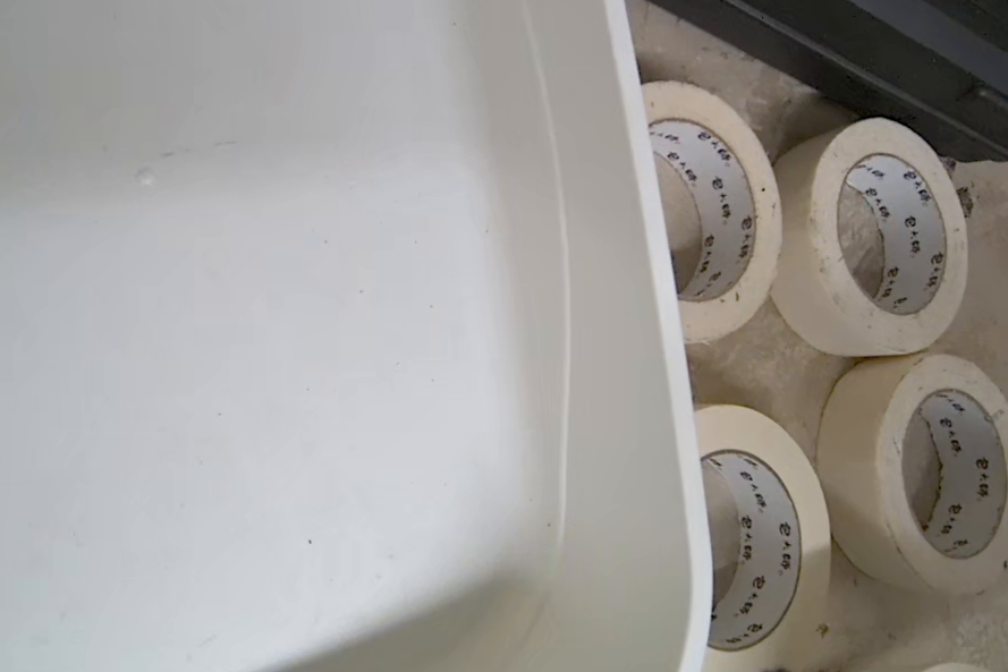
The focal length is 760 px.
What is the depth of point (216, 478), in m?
0.289
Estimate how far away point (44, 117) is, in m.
0.283
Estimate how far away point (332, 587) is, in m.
0.301
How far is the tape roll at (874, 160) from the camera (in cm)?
37.7
